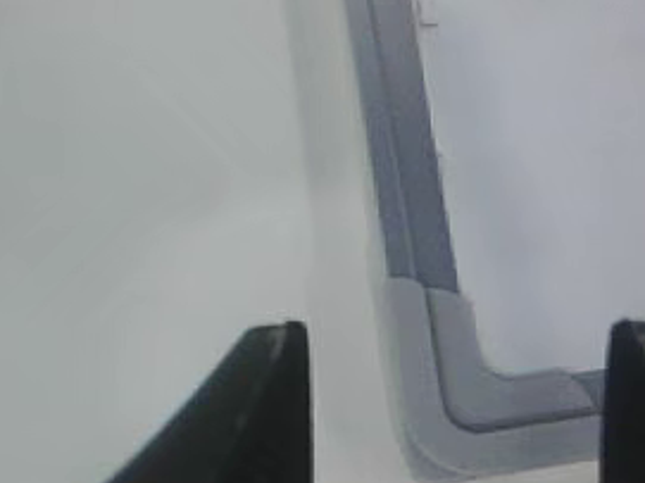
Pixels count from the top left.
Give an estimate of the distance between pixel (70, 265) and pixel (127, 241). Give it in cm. Roughly 1.4 centimetres.
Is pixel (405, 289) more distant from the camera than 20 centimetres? Yes.
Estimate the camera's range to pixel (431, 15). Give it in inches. Depth: 11.8 inches.
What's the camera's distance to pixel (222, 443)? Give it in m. The depth is 0.095 metres.
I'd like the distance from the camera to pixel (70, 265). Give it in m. Pixel (70, 265) sits about 0.295 metres away.
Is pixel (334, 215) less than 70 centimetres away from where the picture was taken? Yes.
